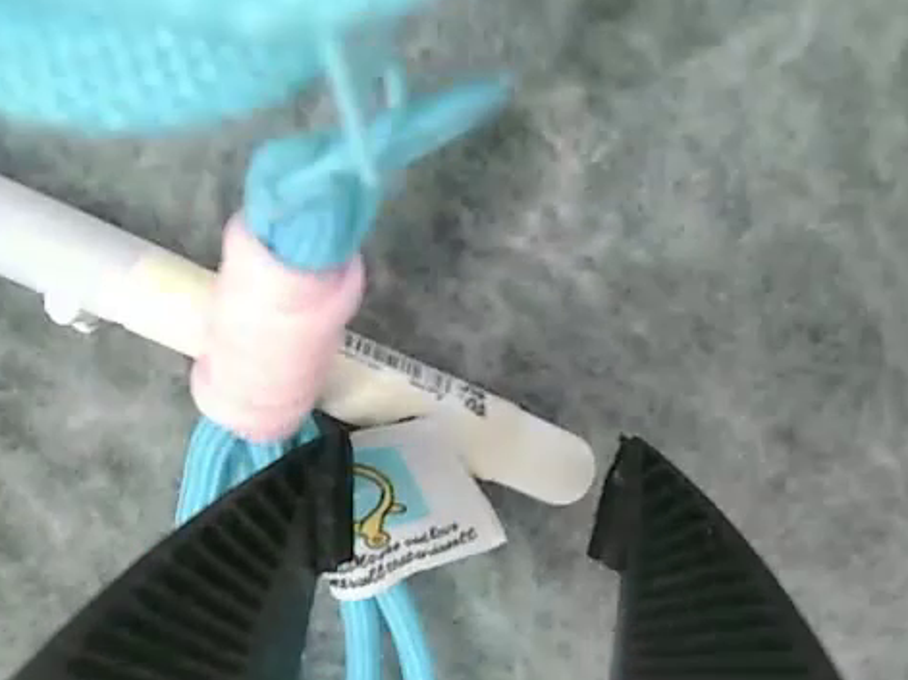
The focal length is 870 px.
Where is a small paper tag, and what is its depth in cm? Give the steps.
Position in the image: (427, 517)
Edges: (367, 430), (421, 570)
Size in the image = sqrt((421 - 367)^2 + (570 - 430)^2) = 150 px
Real size: about 2.1 cm
Distance from the camera = focal length * real size / size in the image = 870 * 2.1 / 150 = 12.2 cm
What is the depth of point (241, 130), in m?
0.117
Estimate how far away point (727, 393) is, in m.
0.134
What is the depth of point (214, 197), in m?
0.120
